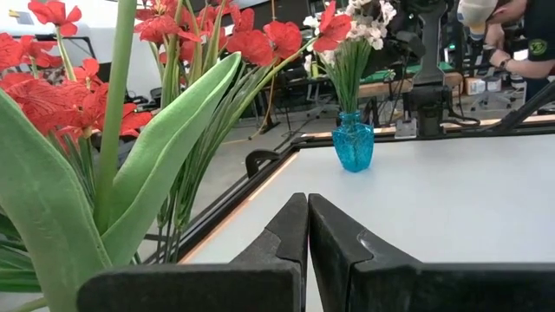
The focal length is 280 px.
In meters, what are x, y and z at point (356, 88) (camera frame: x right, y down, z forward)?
(0.149, -0.137, 0.547)

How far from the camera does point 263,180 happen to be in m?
0.654

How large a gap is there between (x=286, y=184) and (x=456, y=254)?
0.350m

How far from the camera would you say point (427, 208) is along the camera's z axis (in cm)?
42.5

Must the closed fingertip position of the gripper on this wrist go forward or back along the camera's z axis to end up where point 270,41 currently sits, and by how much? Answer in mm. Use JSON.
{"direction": "forward", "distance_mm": 119}

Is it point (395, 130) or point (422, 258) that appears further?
point (395, 130)

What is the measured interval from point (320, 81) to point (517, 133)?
162.65 inches

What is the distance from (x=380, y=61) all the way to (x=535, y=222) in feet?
1.117

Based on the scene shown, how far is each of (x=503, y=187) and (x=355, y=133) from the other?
0.264 m

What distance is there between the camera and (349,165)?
2.003 feet

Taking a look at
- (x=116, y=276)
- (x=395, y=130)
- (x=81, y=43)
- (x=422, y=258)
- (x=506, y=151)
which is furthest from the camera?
(x=81, y=43)

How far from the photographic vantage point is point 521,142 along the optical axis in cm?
57.4

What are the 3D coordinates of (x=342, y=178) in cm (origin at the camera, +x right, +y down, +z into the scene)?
(12.8, 4.2, 58.5)

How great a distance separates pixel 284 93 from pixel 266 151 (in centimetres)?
426.8

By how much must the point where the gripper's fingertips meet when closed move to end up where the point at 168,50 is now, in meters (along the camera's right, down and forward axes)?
(-0.077, -0.084, 0.057)

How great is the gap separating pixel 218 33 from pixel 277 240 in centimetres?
16.1

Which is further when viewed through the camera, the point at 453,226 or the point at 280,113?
the point at 280,113

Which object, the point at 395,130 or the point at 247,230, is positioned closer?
the point at 247,230

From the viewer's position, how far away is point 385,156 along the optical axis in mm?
649

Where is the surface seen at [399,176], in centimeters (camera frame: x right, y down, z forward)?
(23.0, 3.4, 54.2)

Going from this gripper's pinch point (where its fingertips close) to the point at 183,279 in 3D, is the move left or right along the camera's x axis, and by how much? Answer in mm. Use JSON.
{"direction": "left", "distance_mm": 22}

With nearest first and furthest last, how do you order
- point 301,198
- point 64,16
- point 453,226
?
1. point 301,198
2. point 64,16
3. point 453,226

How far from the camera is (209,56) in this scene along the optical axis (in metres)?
0.185

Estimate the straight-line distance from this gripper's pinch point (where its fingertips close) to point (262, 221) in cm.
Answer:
38.9

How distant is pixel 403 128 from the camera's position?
2.504ft

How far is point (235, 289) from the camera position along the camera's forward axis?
0.118ft

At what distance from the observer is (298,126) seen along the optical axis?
189.51 inches
